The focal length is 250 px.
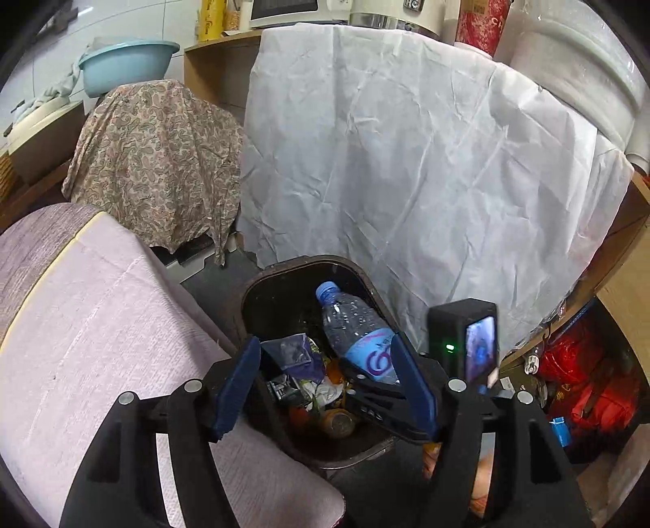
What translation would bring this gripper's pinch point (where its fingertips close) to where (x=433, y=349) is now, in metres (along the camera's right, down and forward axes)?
(0.073, 0.017, 0.023)

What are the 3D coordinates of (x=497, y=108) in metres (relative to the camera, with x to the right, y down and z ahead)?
(0.210, -0.202, 0.202)

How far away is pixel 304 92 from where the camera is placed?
0.37 metres

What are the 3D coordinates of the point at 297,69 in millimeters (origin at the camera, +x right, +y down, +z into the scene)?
(-54, -387, 356)

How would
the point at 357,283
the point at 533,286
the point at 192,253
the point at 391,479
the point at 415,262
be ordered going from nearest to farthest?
the point at 533,286, the point at 415,262, the point at 357,283, the point at 391,479, the point at 192,253

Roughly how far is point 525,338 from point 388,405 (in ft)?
1.14

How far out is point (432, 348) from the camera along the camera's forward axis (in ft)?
0.51

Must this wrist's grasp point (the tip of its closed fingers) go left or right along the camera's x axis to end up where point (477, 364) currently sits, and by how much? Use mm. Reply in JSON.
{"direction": "right", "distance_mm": 104}

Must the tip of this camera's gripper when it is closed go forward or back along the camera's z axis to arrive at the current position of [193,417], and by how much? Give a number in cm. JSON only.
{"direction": "back", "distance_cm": 7.3}

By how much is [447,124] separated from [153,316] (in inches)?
14.60

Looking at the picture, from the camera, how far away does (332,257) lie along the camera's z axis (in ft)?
1.33

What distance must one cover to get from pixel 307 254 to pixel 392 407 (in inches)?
17.66

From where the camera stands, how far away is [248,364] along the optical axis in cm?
9.8

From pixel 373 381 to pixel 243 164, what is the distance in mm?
632

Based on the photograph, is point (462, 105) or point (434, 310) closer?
point (434, 310)

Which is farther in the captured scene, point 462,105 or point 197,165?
point 197,165

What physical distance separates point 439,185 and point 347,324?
0.22 m

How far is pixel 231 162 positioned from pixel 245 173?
0.530 ft

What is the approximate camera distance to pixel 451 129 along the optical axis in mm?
252

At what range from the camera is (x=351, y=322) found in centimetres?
26.1

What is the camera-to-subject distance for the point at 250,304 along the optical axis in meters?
0.37

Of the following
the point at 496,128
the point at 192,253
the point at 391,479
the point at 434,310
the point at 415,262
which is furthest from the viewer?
the point at 192,253

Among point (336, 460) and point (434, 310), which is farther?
point (336, 460)

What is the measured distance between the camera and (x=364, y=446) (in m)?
0.25

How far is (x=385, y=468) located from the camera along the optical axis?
617mm

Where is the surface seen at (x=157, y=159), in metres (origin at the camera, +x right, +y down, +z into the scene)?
(-0.459, -0.308, 0.511)

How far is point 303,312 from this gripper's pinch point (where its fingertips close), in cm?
36.2
